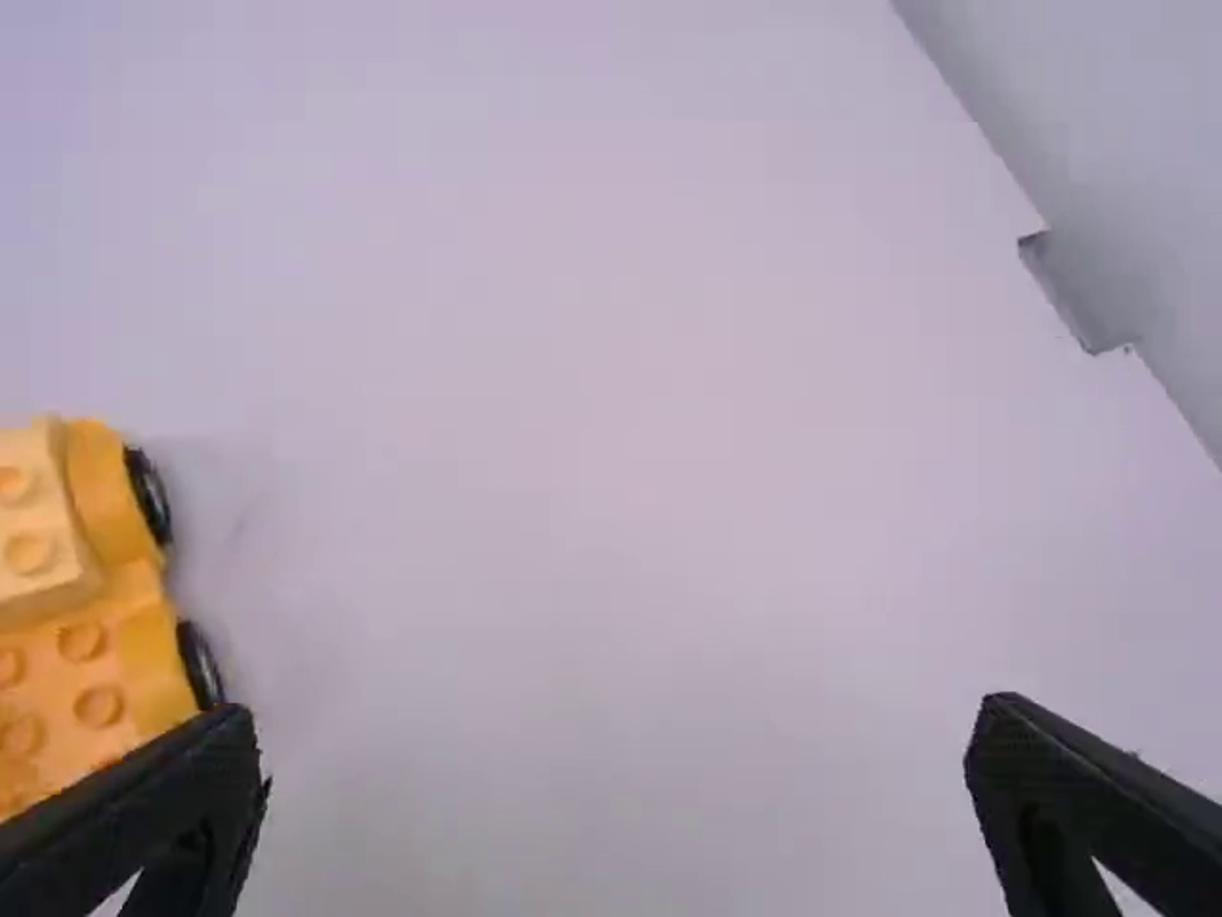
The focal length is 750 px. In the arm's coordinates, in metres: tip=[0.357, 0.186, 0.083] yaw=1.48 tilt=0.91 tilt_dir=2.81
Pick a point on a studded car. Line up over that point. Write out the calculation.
Studded car: pixel (86, 669)
Where the gripper would land: (489, 772)
Offset right in the image ≈ -0.094 m
Offset up in the image ≈ 0.021 m
Image right, in the arm's axes = (cos(yaw), sin(yaw)) = (cos(1.48), sin(1.48)) = (0.091, 0.996)
Image up, in the arm's axes = (-sin(yaw), cos(yaw)) = (-0.996, 0.091)
Move = offset right · image right + offset up · image up = -0.094 · (0.091, 0.996) + 0.021 · (-0.996, 0.091) = (-0.029, -0.092) m
New position = tip + move = (0.357, 0.186) + (-0.029, -0.092) = (0.328, 0.094) m
Length of the move = √((-0.029)² + (-0.092)²) = 0.096 m
Lined up before moving (within 0.02 m)? 0.096 ≥ 0.02, so no
